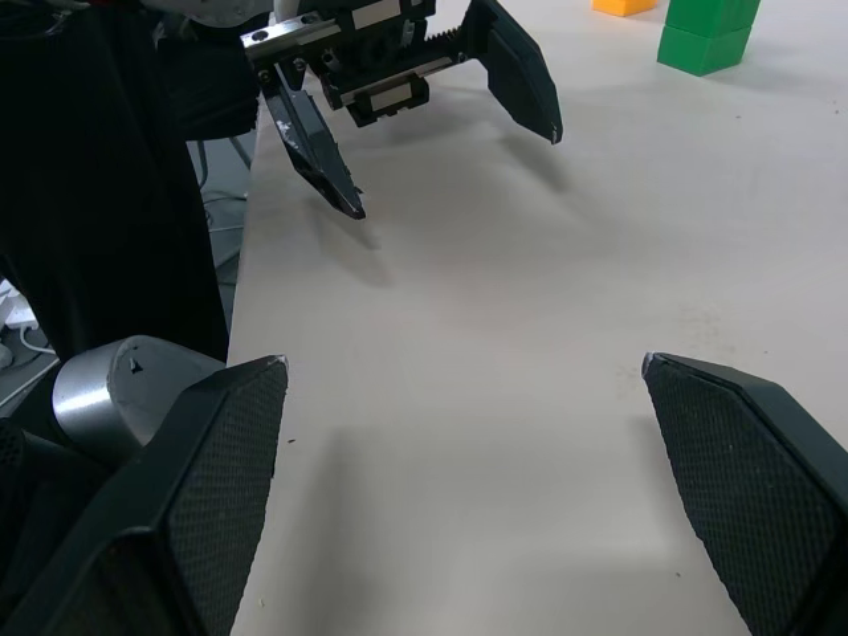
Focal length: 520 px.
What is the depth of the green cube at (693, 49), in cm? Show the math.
Physical size ~ 4.2 cm
Opposite edges: (659, 49), (743, 51)
Size in the image = sqrt((743 - 659)**2 + (51 - 49)**2) = 84 px
Distance from the camera = focal length * physical size / size in the image = 520 * 4.2 / 84 = 26.0 cm
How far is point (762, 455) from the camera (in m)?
0.067
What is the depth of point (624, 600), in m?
0.095
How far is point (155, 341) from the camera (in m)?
0.346
